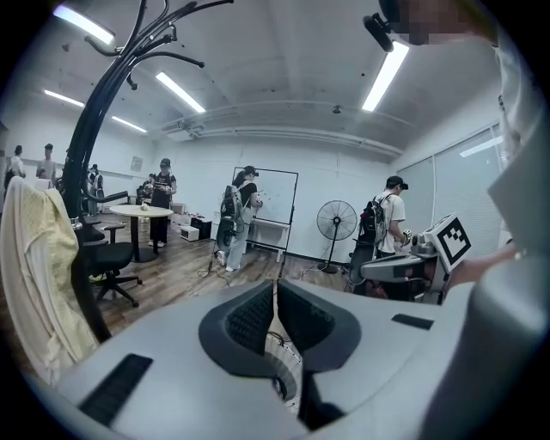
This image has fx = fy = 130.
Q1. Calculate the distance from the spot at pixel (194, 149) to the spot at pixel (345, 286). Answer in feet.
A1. approx 17.2 ft

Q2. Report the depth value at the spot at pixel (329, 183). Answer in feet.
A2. About 9.0 ft from the camera.

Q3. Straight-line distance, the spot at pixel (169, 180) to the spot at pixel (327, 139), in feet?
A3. roughly 10.6 ft

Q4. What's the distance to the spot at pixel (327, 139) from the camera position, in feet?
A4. Estimated at 7.8 ft.

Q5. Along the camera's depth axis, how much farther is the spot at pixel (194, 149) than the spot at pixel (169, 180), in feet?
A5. Just about 5.1 ft.

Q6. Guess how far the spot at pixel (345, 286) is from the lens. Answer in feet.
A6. Maybe 5.9 ft.

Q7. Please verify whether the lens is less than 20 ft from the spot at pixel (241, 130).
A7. yes

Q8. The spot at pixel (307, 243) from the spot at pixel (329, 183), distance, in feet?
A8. approx 4.8 ft

